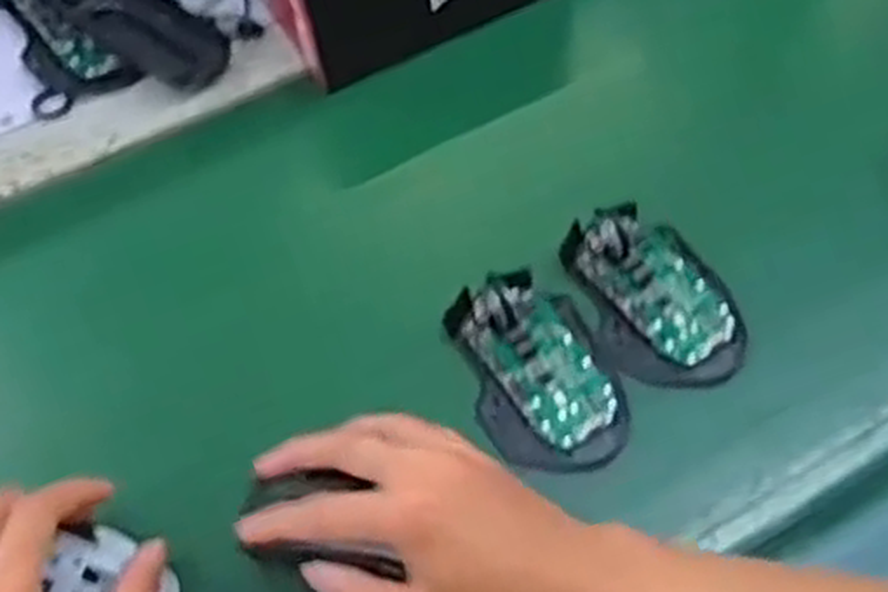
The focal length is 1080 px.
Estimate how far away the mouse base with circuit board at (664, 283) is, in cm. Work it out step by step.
Edges: (609, 207), (701, 387)
True size ~ 10.9 cm
Size in the image = sqrt((701 - 609)**2 + (387 - 207)**2) = 202 px
Distance from the camera = focal length * true size / size in the image = 1080 * 10.9 / 202 = 58.3 cm
